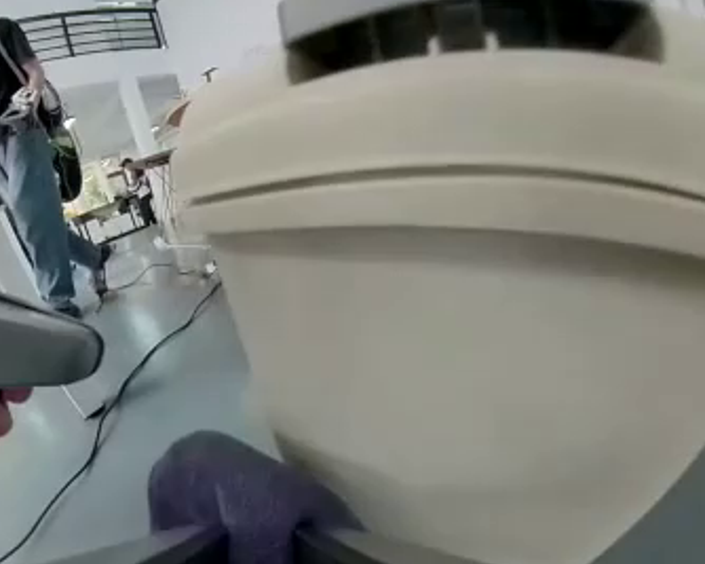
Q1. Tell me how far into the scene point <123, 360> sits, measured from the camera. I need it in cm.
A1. 71.3

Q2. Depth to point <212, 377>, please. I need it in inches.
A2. 24.5

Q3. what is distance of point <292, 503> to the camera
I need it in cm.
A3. 8.8

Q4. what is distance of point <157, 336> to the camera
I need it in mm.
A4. 829

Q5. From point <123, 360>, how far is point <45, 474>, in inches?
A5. 16.2

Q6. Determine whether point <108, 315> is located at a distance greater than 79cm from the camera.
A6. yes

